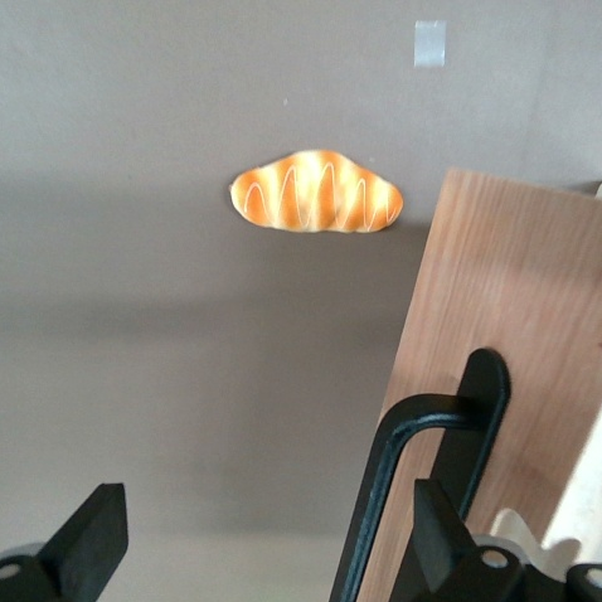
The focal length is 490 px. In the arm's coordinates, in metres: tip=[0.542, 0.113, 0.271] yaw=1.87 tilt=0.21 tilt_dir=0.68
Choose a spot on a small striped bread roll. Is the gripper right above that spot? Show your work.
Small striped bread roll: pixel (306, 192)
Going straight down, the gripper lands at: (261, 261)
Gap right in the picture: about 0.035 m
Gap up in the picture: about 0.060 m
Picture right, in the arm's axes = (cos(yaw), sin(yaw)) = (cos(1.87), sin(1.87)) = (-0.295, 0.956)
Picture up, in the arm's axes = (-sin(yaw), cos(yaw)) = (-0.956, -0.295)
Move = gap right * picture right + gap up * picture up = 0.035 * (-0.295, 0.956) + 0.060 * (-0.956, -0.295) = (-0.068, 0.016) m
Target = tip + move = (0.542, 0.113) + (-0.068, 0.016) = (0.474, 0.129) m
Distance to move = sqrt((-0.068)^2 + 0.016^2) = 0.070 m
Lined up (within 0.02 m)? 0.070 >= 0.02, so no
